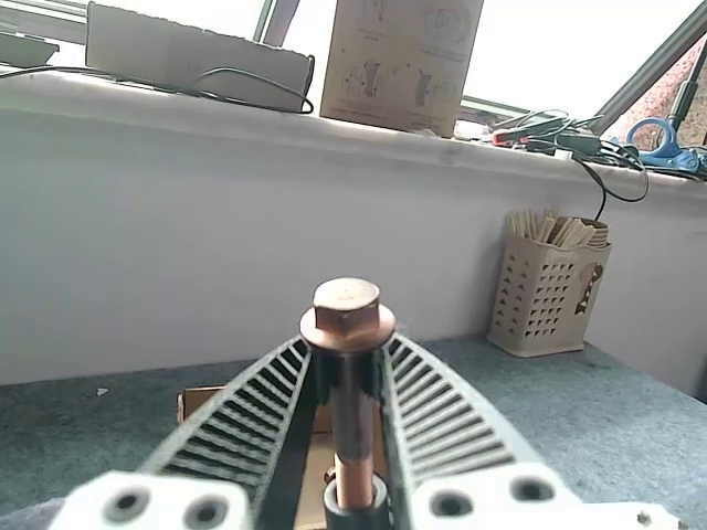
Operator: Estimate how far from the lens the perforated beige container at 548,286 is. (Unit: inches)
Robot: Depth: 25.4 in.
Operator: In the real world, how wide is the perforated beige container at 548,286? (Unit: inches)
Robot: Close to 5.5 in.
Operator: Camera-to-cardboard box at 399,52 range? (Unit: inches)
Robot: Somewhere near 21.3 in.
